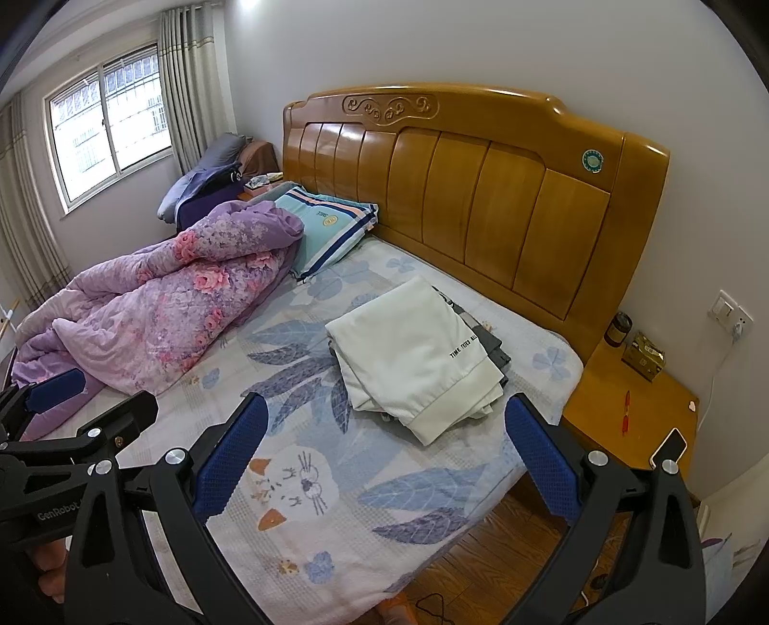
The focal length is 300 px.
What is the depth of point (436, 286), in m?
0.909
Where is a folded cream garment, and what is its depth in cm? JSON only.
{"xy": [413, 355], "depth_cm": 62.1}
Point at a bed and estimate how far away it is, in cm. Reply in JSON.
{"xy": [336, 529], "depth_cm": 44.2}
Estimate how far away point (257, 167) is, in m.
1.943
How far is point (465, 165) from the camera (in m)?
0.736
